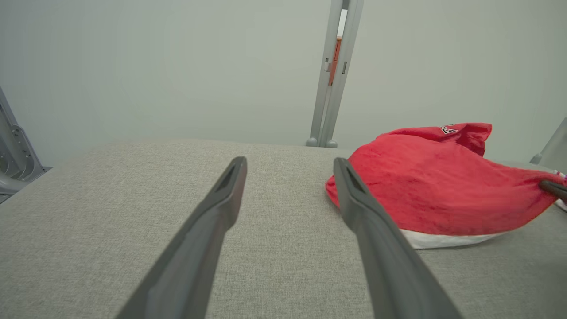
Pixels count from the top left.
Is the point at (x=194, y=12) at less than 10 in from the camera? no
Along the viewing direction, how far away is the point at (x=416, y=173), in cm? 24.3 cm
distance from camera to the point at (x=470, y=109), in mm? 733 mm
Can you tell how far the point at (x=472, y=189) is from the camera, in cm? 24.5 cm
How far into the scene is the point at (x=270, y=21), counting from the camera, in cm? 58.4 cm
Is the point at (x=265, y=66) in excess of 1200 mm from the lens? no
